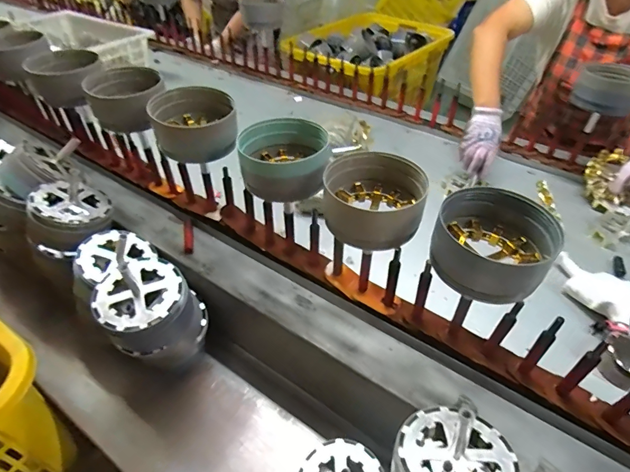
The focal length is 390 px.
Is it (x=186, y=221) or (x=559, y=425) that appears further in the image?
(x=186, y=221)

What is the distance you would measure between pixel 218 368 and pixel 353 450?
306mm

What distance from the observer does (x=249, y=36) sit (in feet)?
4.746

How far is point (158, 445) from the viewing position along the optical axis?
683 millimetres

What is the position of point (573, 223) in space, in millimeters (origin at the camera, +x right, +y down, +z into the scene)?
(560, -27, 820)

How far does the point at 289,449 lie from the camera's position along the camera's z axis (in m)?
0.652

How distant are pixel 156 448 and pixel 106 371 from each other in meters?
0.196

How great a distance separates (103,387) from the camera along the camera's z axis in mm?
772

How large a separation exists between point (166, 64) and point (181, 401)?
1.359m

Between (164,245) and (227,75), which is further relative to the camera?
(227,75)

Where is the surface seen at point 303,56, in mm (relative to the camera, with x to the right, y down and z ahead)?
(-36, -595, 1295)

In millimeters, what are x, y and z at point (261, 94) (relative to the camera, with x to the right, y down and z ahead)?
(-183, -489, 1353)

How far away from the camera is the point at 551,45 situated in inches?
39.07

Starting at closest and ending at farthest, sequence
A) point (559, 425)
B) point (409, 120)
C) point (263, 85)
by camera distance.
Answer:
point (559, 425) < point (409, 120) < point (263, 85)

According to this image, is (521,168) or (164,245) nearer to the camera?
(164,245)

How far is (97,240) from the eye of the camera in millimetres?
727

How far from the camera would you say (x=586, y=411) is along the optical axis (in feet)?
1.633

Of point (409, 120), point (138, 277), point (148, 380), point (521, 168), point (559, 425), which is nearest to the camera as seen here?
point (559, 425)

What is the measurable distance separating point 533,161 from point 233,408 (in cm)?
92.4

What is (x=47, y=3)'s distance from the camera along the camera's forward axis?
2.046 metres

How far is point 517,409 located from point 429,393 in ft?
0.399

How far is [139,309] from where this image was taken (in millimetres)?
593

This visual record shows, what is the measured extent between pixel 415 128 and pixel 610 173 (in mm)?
500
